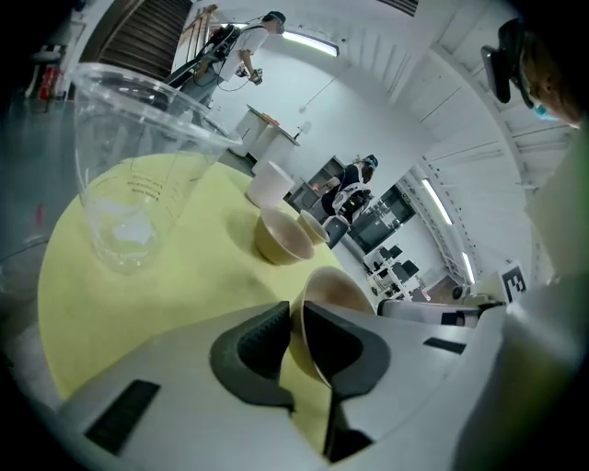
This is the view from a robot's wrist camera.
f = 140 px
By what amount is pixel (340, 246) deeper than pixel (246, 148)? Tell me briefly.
Roughly 189 centimeters.
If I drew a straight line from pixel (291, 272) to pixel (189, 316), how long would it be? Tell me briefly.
Around 17 centimeters.
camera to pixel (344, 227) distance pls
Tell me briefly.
Looks like 136 centimeters.
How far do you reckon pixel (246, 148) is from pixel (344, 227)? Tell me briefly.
Best guess: 197 centimeters.
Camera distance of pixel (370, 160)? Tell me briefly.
Estimated at 129 centimeters.
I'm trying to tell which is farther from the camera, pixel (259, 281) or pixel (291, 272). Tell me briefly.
Pixel (291, 272), I'd say.
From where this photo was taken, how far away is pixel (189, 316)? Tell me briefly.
Around 9 centimeters.
